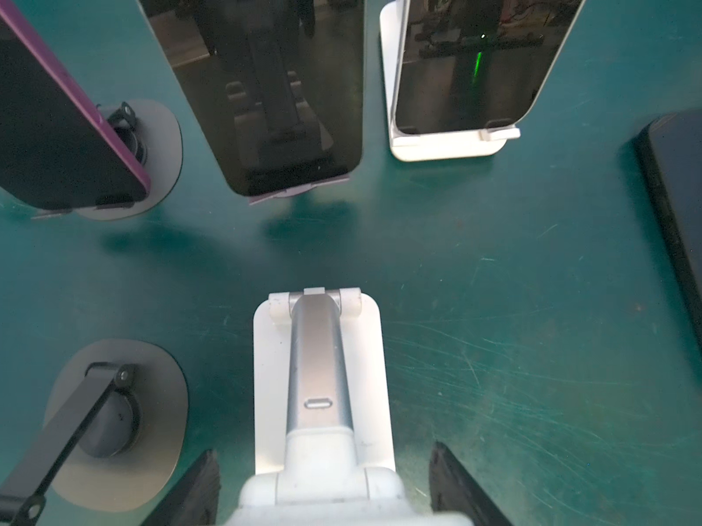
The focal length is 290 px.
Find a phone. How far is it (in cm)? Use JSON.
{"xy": [479, 50], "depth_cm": 11.8}
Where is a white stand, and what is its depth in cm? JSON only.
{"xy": [470, 143], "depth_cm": 15.8}
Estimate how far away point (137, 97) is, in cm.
20.4
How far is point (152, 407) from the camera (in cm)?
15.9
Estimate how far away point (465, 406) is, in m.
0.14
